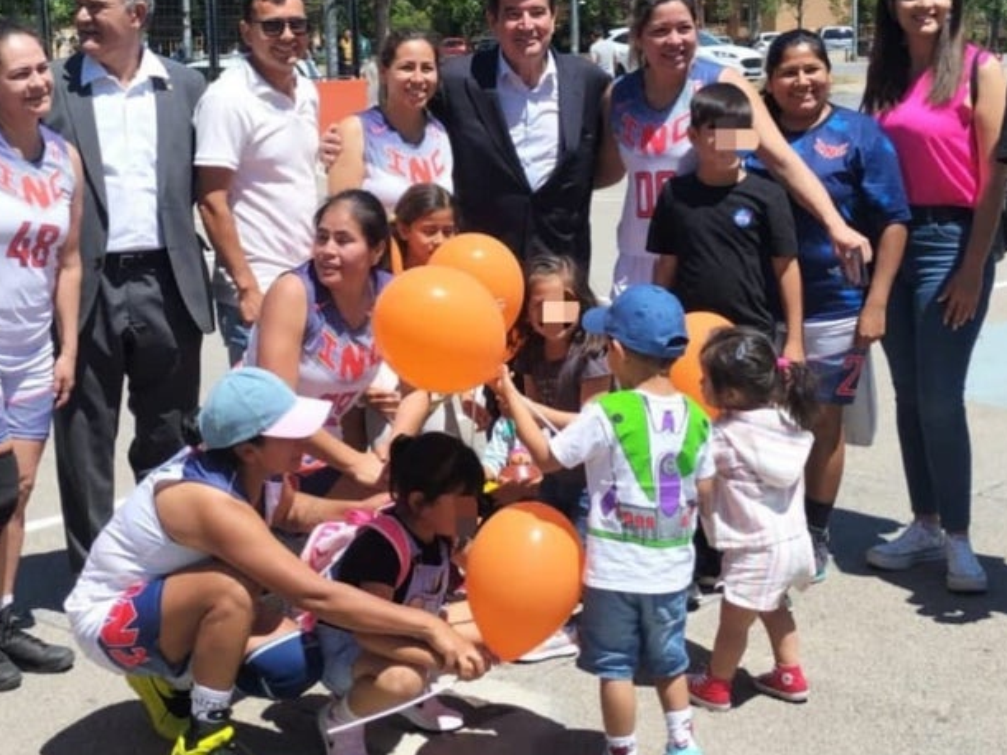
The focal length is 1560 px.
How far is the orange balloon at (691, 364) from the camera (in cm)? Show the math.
Opposite edges: (711, 312), (690, 399)
Physical size ≈ 23.7 cm
Size in pixels = sqrt((711 - 690)^2 + (399 - 312)^2) = 89 px
Distance = focal length * physical size / size in pixels = 1560 * 23.7 / 89 = 415.4 cm
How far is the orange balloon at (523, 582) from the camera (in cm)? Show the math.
Opposite edges: (520, 501), (519, 659)
Physical size ≈ 36.8 cm
Size in pixels = sqrt((520 - 519)^2 + (659 - 501)^2) = 158 px
Distance = focal length * physical size / size in pixels = 1560 * 36.8 / 158 = 363.3 cm
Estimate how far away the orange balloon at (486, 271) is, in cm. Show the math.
Opposite edges: (441, 243), (522, 309)
Physical size ≈ 29.9 cm
Size in pixels = sqrt((522 - 441)^2 + (309 - 243)^2) = 104 px
Distance = focal length * physical size / size in pixels = 1560 * 29.9 / 104 = 448.5 cm
